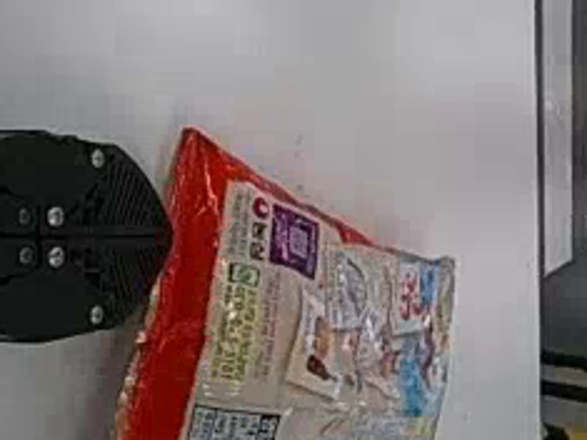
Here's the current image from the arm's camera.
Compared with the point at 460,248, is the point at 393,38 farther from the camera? No
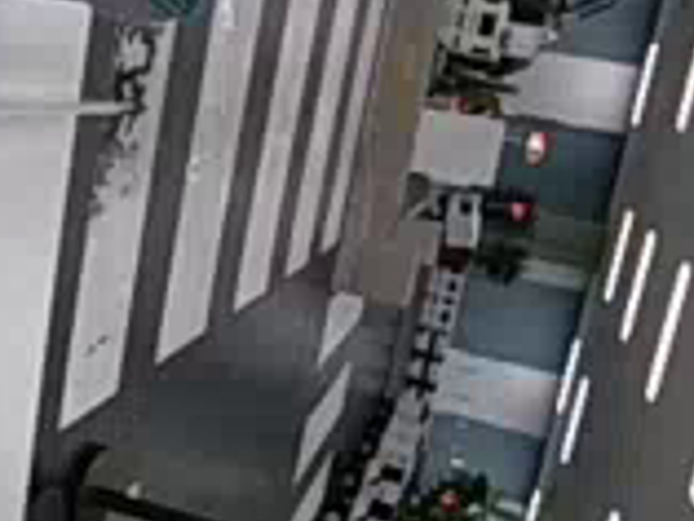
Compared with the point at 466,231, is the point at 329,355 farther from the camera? No
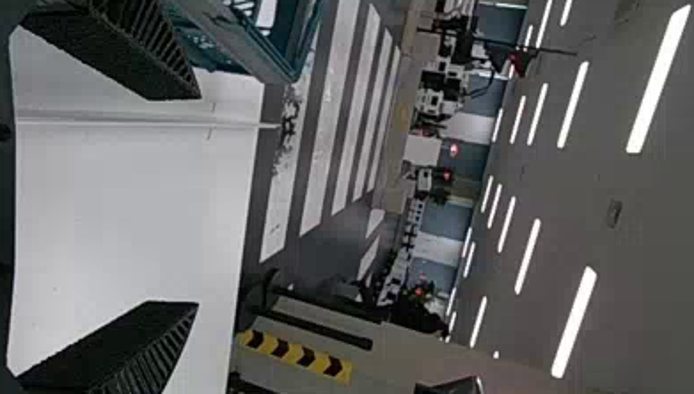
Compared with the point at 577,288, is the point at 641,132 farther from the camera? No
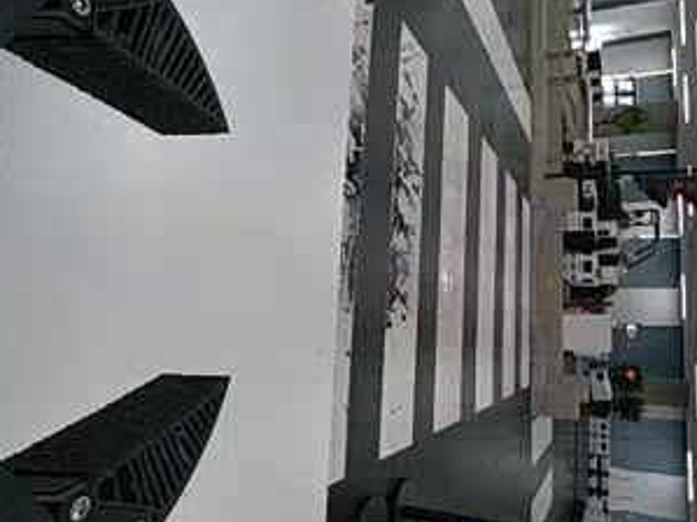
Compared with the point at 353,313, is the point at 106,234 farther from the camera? No
